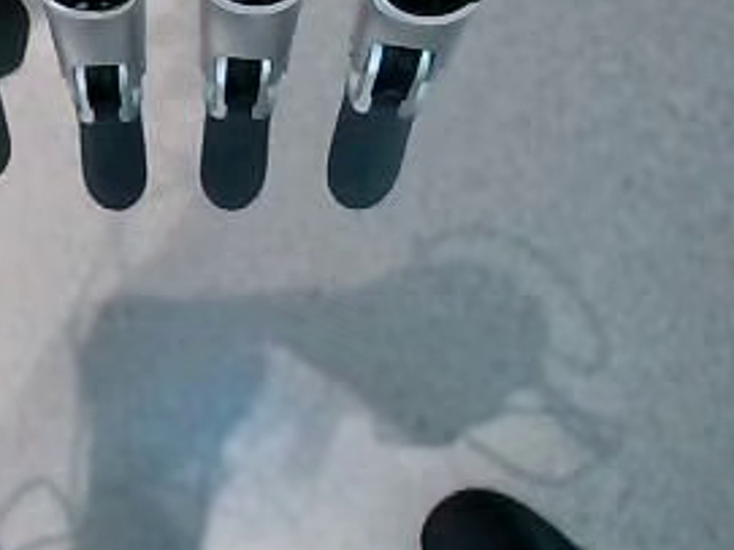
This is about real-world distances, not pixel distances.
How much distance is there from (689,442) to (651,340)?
57mm

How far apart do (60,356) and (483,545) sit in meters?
0.278

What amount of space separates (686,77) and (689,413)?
18.2 centimetres

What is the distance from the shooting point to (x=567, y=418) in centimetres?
51.1

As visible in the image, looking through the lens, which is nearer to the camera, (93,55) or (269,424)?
(93,55)

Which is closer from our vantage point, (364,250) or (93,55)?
(93,55)

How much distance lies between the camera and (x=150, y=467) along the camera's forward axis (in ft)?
1.690

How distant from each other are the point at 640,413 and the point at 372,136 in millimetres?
371

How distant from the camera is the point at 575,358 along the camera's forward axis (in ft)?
1.695

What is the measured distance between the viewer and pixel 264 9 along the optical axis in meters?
0.161

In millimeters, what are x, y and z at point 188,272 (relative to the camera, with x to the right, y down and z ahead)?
(-110, -3, 536)

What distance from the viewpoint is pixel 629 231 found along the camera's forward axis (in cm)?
52.8

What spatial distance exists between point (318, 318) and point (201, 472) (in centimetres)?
11.8

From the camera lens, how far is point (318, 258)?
0.534 m

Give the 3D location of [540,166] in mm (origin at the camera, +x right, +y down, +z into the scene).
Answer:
(92, -59, 538)

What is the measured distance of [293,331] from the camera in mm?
527

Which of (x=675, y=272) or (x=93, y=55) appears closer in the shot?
(x=93, y=55)

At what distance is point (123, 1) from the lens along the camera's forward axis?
5.65 inches

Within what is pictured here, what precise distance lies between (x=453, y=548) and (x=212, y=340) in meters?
0.184

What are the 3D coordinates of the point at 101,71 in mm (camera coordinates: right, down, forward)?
(-49, -38, 159)

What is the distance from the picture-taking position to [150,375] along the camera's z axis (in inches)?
20.70
